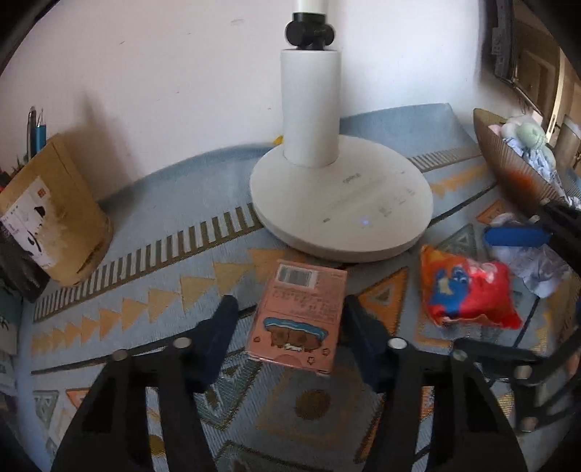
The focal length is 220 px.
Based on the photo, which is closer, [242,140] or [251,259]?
[251,259]

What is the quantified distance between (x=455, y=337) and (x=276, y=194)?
0.161 metres

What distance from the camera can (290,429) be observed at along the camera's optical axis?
82 mm

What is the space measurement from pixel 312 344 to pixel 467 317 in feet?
0.307

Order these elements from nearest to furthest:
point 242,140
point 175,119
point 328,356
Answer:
point 328,356 < point 175,119 < point 242,140

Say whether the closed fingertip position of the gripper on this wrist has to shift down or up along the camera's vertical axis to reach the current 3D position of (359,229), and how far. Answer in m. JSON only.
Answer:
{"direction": "up", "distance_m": 0.043}

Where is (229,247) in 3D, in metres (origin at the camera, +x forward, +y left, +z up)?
(0.155, 0.041, -0.004)

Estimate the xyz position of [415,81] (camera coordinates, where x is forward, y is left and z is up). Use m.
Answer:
(0.232, -0.194, 0.244)

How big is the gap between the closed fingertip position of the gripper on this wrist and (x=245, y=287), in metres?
0.027

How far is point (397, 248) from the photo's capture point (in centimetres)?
13.3

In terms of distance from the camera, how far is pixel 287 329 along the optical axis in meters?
0.098

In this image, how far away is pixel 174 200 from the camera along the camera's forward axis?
0.190 metres

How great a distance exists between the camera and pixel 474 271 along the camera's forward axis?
100 mm

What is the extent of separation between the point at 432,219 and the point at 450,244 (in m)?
0.028

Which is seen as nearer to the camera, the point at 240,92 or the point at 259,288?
the point at 259,288

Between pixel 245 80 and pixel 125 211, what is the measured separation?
0.592ft

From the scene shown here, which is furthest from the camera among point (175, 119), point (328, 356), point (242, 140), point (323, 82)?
point (242, 140)

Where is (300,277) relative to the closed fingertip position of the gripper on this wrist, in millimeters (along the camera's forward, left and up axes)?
(-15, -7, 16)

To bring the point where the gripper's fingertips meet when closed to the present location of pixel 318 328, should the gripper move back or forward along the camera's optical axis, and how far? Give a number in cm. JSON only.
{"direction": "back", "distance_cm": 3.3}

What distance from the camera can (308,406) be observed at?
3.55 inches

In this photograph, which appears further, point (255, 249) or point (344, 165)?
point (344, 165)

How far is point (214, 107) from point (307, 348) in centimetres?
21.7

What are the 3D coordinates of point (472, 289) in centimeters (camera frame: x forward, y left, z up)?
(9.6, -10.9, -2.8)

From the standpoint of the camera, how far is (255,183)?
0.173m

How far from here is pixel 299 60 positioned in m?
0.114

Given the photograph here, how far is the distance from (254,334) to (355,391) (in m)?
0.061

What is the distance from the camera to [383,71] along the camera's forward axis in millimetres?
209
